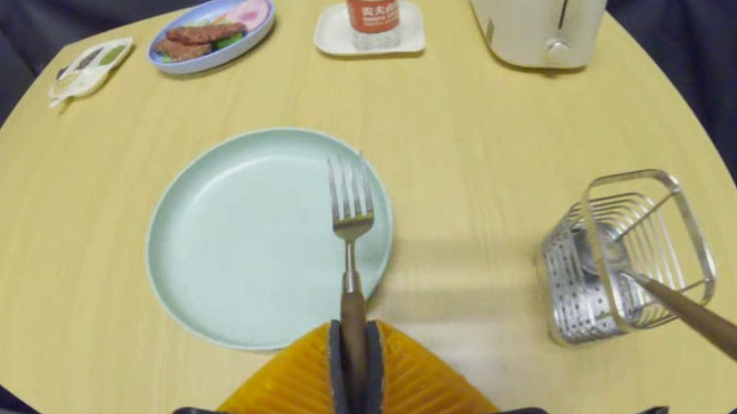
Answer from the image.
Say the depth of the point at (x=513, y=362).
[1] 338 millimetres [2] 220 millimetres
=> 2
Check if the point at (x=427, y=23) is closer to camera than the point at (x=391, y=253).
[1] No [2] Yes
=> 1
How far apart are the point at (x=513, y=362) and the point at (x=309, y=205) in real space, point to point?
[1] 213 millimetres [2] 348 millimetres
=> 1
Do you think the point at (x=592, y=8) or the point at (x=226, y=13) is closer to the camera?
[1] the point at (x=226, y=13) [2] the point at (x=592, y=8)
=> 2
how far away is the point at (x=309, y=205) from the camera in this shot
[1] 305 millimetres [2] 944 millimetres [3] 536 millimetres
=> 1
